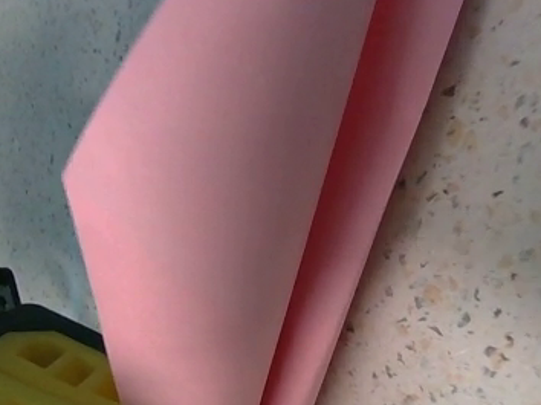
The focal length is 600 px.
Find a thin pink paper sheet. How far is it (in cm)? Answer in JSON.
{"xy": [234, 167], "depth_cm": 10.2}
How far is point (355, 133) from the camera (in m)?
0.121
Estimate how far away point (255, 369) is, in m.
0.123
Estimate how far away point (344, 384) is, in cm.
14.7
